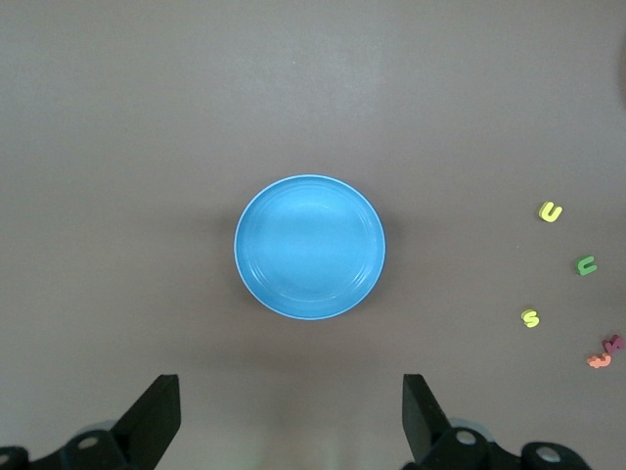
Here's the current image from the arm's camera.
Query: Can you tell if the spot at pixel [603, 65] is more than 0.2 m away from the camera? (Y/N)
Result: Y
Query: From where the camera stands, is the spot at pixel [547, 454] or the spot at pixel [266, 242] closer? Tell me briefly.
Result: The spot at pixel [547, 454], it seems.
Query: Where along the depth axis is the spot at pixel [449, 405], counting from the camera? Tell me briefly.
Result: That's 0.586 m.
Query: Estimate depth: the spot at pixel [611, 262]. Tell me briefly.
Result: 0.529 m, roughly.
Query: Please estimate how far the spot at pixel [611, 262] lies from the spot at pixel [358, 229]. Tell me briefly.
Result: Roughly 0.364 m.
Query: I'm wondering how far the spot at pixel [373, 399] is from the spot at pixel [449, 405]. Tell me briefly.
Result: They're about 0.120 m apart.
